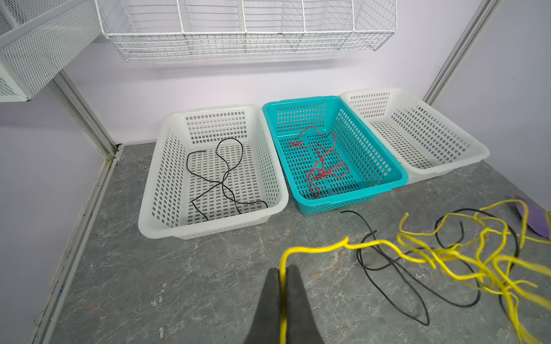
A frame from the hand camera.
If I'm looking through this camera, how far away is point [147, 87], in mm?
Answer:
530 mm.
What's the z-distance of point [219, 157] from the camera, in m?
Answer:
0.566 m.
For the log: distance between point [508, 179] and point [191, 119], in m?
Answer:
0.977 m.
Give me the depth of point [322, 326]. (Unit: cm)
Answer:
33.3 cm.
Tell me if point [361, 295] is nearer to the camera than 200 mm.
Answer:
No.
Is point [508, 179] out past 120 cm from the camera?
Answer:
No.
